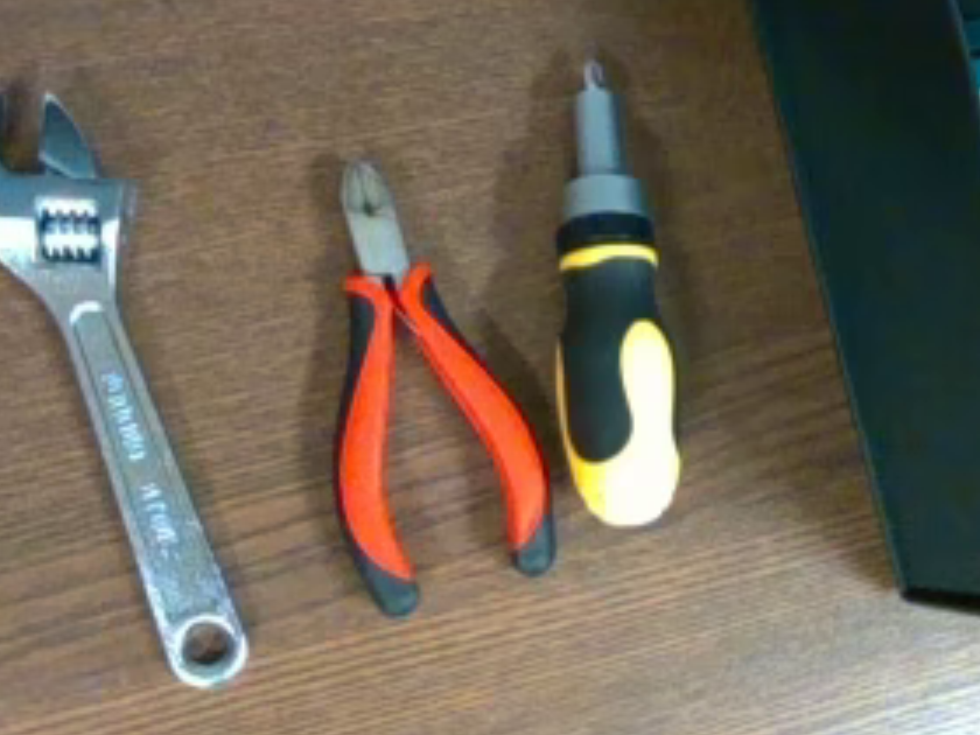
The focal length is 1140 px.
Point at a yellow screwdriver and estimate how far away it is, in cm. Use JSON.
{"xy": [614, 355], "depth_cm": 27.2}
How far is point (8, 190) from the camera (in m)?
0.263
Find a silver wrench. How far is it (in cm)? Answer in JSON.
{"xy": [47, 215], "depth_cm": 26.5}
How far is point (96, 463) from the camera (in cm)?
27.3
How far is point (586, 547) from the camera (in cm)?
29.5
